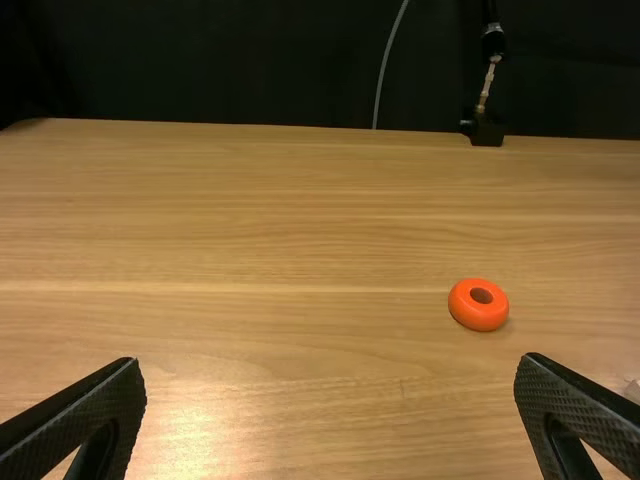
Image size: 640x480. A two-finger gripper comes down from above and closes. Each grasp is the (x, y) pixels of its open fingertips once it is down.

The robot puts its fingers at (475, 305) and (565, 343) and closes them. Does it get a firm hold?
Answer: No

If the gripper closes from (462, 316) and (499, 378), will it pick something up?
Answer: No

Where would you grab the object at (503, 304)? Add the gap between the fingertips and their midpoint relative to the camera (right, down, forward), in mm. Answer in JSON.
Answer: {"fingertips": [[434, 293], [519, 329]], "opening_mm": 64, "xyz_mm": [115, 55, 295]}

